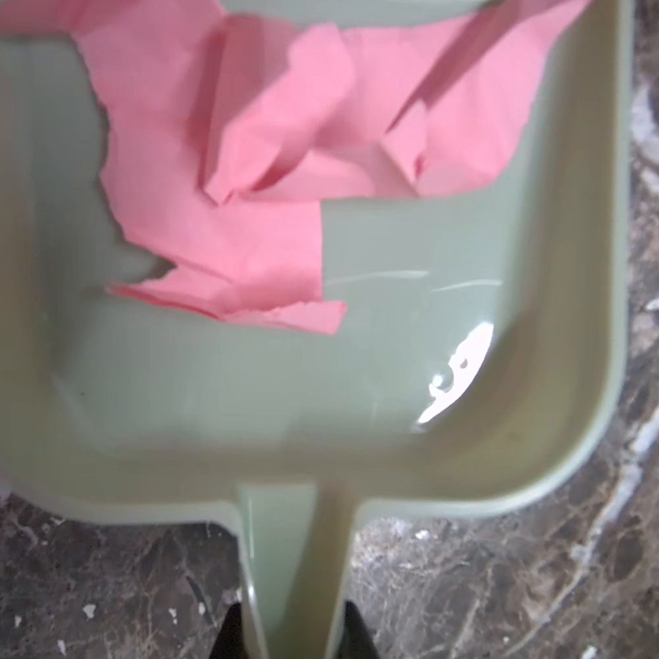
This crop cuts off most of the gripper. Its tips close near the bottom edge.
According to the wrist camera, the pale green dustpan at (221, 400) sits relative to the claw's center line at 0.041 metres up.
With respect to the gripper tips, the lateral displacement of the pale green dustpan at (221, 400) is 0.014 metres left.
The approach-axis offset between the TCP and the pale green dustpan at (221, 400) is 0.019 metres.
